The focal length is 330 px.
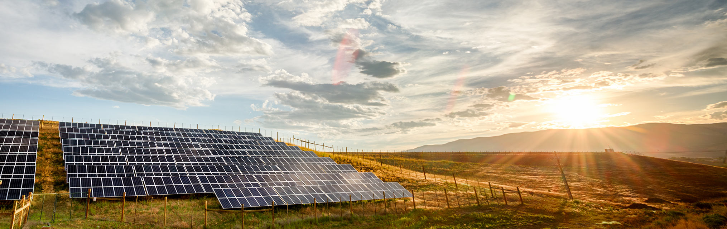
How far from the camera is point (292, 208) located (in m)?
33.6

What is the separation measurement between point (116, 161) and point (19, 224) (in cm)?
2133

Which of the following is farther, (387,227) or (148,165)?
(148,165)

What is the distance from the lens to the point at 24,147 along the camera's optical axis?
3778 cm

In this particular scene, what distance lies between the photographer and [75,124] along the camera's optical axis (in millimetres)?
52250

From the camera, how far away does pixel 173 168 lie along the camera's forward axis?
3781cm

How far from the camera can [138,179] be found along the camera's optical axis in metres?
32.7

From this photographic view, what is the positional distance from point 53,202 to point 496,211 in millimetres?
43132

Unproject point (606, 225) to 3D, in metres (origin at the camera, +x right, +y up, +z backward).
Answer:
(22.90, -10.43, -30.97)

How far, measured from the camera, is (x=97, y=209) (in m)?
27.6

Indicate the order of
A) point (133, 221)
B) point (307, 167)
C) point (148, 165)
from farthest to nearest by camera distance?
point (307, 167) > point (148, 165) > point (133, 221)

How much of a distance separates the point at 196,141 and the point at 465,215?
42144 millimetres

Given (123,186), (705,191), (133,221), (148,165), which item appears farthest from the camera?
(705,191)

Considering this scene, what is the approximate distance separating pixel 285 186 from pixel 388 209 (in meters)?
11.7

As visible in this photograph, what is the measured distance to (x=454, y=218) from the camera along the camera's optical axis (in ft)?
109

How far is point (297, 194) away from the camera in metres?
34.9

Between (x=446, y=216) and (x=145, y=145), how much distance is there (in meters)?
40.6

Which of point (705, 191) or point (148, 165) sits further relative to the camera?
point (705, 191)

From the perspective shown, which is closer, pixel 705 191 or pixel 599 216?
pixel 599 216

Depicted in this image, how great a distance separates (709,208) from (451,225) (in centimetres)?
3493

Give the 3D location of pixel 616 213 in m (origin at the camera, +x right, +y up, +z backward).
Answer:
(28.74, -11.20, -37.38)

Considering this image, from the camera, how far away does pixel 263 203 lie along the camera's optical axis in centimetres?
3078

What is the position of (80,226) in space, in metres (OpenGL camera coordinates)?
(-18.78, -7.43, -21.77)
